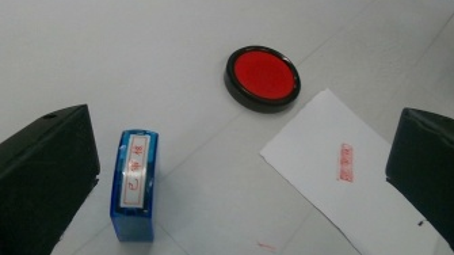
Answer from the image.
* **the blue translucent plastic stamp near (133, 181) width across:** 1.9cm.
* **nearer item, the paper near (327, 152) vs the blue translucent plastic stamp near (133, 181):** The blue translucent plastic stamp.
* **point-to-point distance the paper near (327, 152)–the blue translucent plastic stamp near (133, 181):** 16.9cm.
